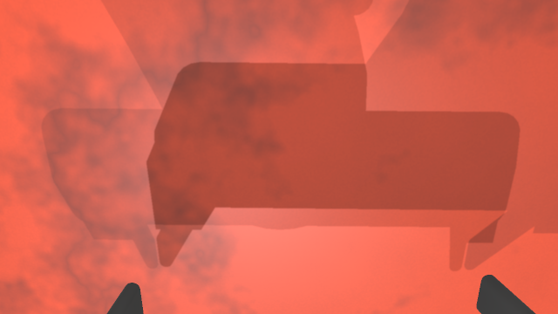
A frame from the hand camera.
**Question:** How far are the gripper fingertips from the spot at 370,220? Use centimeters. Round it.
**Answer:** approx. 3 cm

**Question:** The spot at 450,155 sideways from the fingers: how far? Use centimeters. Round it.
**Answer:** right 4 cm

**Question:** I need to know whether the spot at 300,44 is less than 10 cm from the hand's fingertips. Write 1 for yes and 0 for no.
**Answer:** 1

